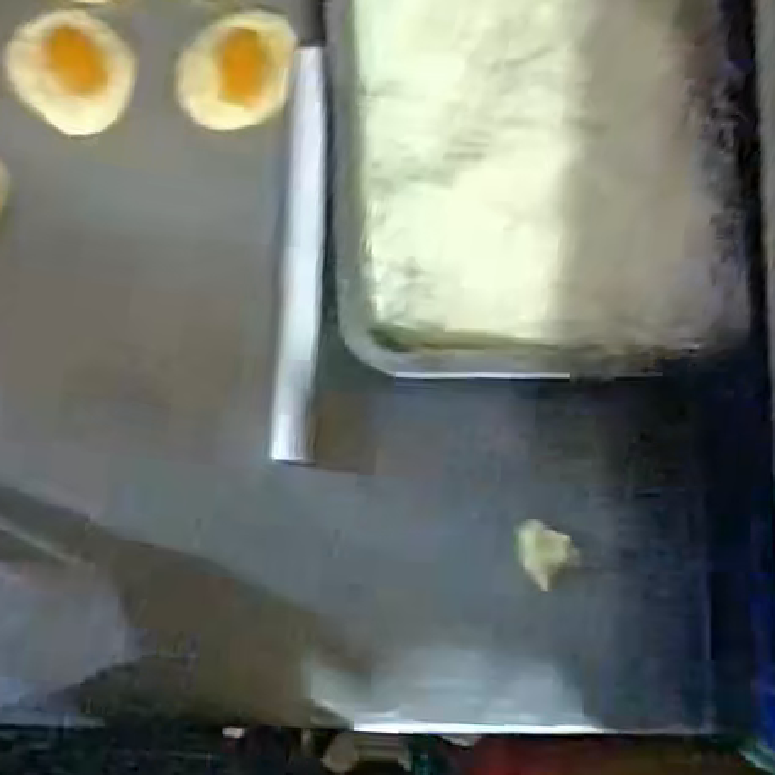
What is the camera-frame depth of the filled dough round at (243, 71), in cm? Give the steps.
Edges: (175, 71), (292, 71)
Real span across the line of sight ≈ 7.2 cm
Span in pixels = 292 - 175 = 117 px
Focal length ≈ 1070 px
Depth = focal length * real span / span in pixels = 1070 * 7.2 / 117 = 65.8 cm
